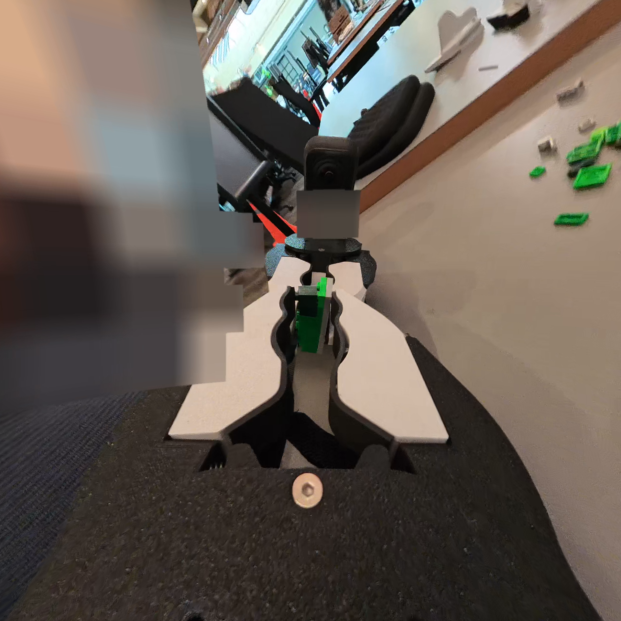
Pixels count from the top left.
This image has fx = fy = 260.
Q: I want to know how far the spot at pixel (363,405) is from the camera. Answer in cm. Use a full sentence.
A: The distance from the camera to the spot at pixel (363,405) is 7.0 cm.
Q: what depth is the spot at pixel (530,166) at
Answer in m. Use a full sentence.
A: The spot at pixel (530,166) has a depth from the camera of 0.236 m.
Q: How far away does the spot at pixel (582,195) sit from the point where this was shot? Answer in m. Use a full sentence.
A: The depth of the spot at pixel (582,195) is 0.188 m.
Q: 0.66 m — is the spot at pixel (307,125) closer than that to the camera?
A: no
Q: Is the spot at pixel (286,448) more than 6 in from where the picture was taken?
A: yes
